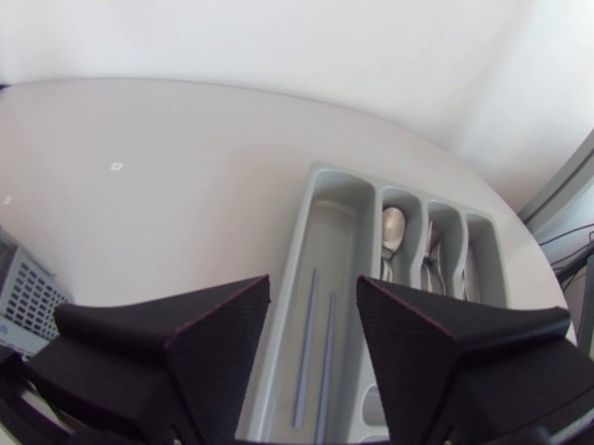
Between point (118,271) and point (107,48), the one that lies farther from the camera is point (107,48).
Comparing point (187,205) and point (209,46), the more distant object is point (209,46).
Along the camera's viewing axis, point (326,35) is 17 inches out.
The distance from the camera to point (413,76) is 19 inches.
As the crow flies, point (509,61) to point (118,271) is 30 inches.
